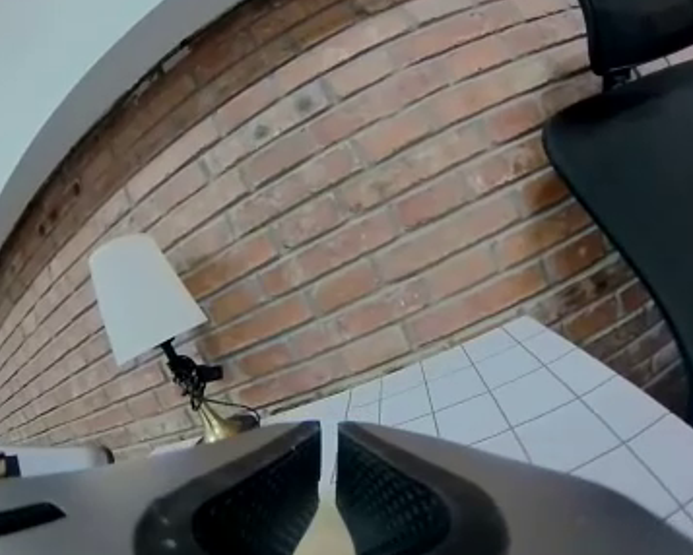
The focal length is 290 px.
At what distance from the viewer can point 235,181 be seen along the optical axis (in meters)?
0.467

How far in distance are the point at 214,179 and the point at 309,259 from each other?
223mm

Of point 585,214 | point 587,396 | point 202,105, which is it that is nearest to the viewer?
point 587,396

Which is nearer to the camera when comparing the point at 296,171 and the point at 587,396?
the point at 587,396

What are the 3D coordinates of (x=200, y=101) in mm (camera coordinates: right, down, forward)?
(-260, -324, 452)

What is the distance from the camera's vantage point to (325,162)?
0.447 metres

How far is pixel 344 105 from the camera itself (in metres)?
0.430

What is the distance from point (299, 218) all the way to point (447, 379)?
32.4 centimetres

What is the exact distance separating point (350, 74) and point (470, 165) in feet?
0.785

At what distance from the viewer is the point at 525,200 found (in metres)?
0.419

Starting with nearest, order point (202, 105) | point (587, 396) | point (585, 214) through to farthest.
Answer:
point (587, 396) < point (585, 214) < point (202, 105)

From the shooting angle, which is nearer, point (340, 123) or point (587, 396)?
point (587, 396)

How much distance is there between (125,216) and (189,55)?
0.347 m

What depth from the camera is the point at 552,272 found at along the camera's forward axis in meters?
0.429

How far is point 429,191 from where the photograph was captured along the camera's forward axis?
435 mm

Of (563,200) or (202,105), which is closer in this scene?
(563,200)

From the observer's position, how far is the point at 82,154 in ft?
1.625

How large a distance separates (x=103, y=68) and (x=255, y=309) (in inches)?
19.97

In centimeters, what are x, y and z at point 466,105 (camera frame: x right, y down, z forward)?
(19.1, -26.7, 40.9)

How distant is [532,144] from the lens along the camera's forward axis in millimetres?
405

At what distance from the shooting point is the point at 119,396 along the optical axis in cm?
57.7

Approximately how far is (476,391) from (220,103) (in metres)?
0.590

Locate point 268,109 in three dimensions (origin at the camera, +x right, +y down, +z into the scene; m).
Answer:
(-0.126, -0.283, 0.443)
